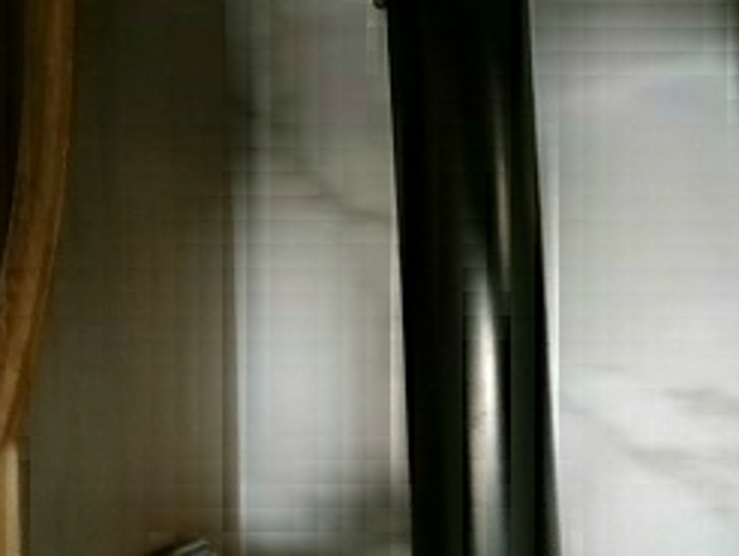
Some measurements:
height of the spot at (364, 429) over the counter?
Its height is 0.0 cm.
